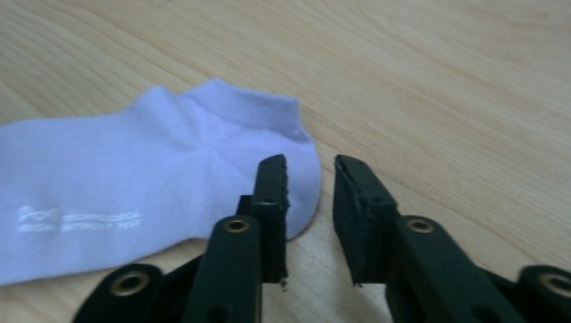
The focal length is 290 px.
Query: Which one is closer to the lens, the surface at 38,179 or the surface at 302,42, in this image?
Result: the surface at 38,179
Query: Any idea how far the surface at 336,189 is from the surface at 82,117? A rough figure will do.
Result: around 14 centimetres
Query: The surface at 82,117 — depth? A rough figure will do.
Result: around 16 centimetres
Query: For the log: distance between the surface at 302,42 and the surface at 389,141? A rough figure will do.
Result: around 9 centimetres
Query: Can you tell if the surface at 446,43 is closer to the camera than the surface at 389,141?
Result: no
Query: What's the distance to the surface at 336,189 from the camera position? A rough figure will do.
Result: around 9 centimetres
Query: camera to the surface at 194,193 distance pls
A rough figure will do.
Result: around 11 centimetres
